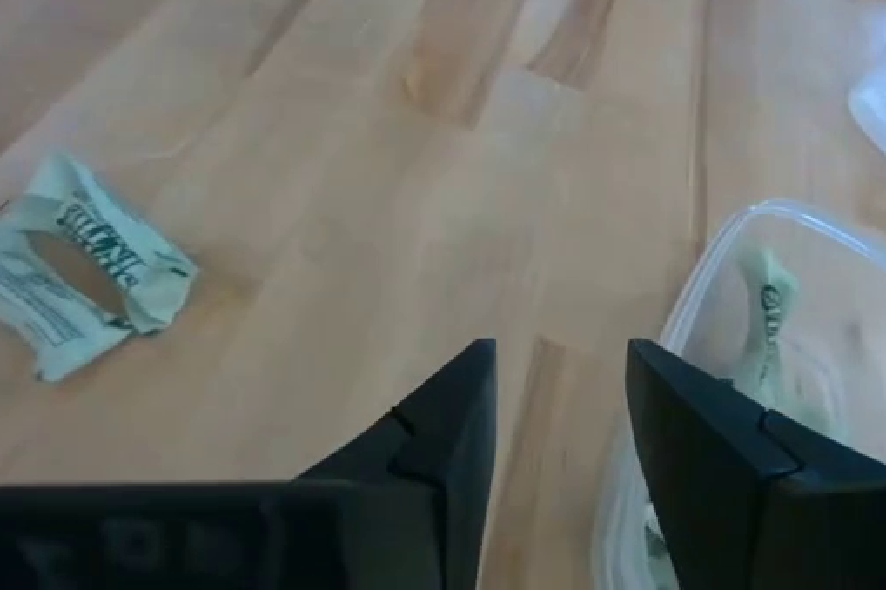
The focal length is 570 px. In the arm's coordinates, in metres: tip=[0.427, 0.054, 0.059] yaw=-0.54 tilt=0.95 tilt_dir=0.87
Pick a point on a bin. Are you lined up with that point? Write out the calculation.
Bin: at (838, 382)
Where the gripper would land if it went straight down: (505, 466)
Error right in the picture ≈ 0.130 m
Error up in the picture ≈ 0.040 m
Picture right, in the arm's axes = (cos(yaw), sin(yaw)) = (cos(-0.54), sin(-0.54)) = (0.858, -0.514)
Picture up, in the arm's axes = (-sin(yaw), cos(yaw)) = (0.514, 0.858)
Move = error right * picture right + error up * picture up = 0.130 * (0.858, -0.514) + 0.040 * (0.514, 0.858) = (0.132, -0.033) m
Goal = tip + move = (0.427, 0.054) + (0.132, -0.033) = (0.559, 0.021) m
Length of the move = sqrt(0.132^2 + (-0.033)^2) = 0.136 m
Lined up (within 0.02 m)? 0.136 >= 0.02, so no
